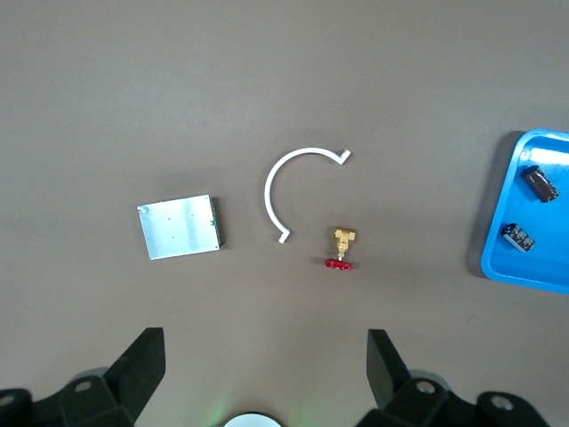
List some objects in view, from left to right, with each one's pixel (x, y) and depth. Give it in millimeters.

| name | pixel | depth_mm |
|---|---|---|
| silver metal box | [186, 226] | 600 |
| white curved plastic part | [340, 159] | 583 |
| black cylindrical capacitor | [513, 233] | 583 |
| black cylindrical capacitor | [533, 175] | 569 |
| blue tray | [546, 267] | 620 |

